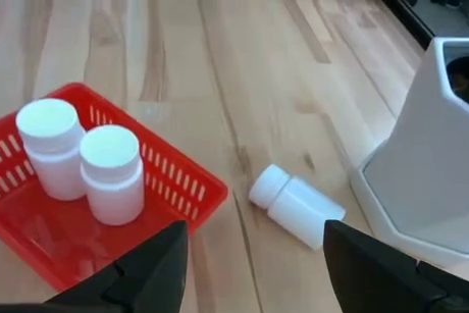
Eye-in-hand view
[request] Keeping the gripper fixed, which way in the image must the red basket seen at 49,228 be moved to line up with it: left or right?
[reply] right
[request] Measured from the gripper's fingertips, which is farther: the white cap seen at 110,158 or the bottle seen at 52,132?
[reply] the bottle
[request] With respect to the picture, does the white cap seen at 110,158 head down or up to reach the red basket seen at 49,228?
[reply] down
